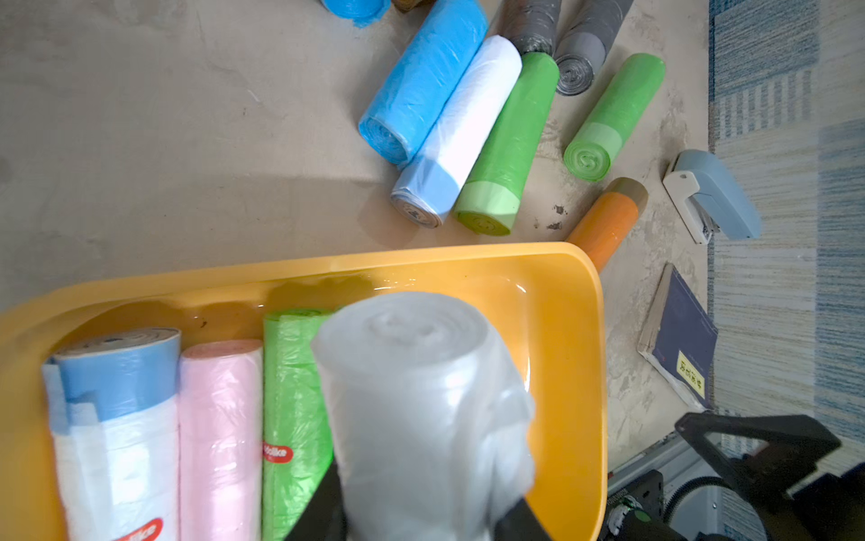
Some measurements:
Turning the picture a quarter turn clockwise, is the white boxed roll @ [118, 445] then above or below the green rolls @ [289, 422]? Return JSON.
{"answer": "above"}
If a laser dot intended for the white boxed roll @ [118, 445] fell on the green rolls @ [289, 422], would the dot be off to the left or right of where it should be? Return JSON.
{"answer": "right"}
